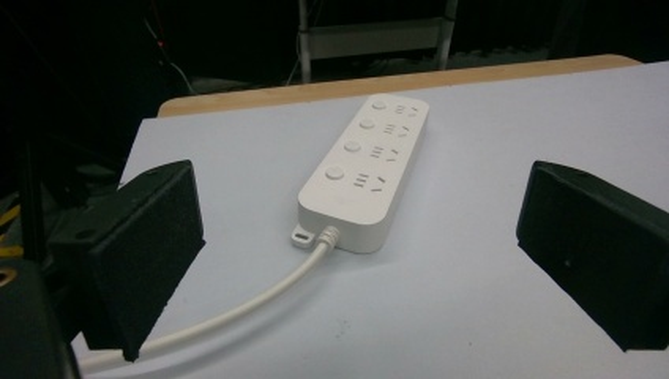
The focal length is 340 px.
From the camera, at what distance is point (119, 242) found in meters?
0.063

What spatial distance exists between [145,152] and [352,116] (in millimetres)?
230

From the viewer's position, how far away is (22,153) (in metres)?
1.056

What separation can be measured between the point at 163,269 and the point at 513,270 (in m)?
0.232

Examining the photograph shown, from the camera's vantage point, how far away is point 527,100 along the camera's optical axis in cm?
44.7

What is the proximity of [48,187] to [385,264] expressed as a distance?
1.361 meters

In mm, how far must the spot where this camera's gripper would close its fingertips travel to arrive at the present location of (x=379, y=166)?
172

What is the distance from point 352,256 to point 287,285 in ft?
0.190

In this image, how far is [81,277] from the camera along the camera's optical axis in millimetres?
59

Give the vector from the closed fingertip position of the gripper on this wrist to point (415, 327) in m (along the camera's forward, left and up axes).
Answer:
(0.091, -0.039, -0.076)

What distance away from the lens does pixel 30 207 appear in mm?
1060

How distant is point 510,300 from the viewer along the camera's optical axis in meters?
0.218

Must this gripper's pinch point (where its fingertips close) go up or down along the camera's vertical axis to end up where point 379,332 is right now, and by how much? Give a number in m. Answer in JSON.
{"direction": "down", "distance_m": 0.078}

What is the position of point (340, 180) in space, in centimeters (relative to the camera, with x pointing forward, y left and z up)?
(26.6, -0.6, 0.6)

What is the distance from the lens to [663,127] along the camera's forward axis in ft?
1.312

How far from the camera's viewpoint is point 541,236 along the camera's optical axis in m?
0.088

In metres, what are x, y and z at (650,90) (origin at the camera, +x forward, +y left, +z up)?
(0.478, -0.448, 0.138)

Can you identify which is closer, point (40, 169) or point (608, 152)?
point (608, 152)

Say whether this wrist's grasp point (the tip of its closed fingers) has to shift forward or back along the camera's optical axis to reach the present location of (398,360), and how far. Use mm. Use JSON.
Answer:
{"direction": "forward", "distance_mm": 76}

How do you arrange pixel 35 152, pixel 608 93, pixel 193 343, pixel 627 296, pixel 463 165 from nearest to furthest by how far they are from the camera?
1. pixel 627 296
2. pixel 193 343
3. pixel 463 165
4. pixel 608 93
5. pixel 35 152

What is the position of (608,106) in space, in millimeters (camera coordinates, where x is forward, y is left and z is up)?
(437, -355, 106)

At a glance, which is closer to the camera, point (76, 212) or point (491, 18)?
point (76, 212)

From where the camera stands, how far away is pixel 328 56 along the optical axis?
179.4cm

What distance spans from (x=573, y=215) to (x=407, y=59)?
243.5cm

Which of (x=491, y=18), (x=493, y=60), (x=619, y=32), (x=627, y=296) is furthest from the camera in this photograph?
(x=493, y=60)

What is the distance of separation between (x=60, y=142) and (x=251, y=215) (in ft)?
3.975

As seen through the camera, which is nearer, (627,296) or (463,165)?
(627,296)
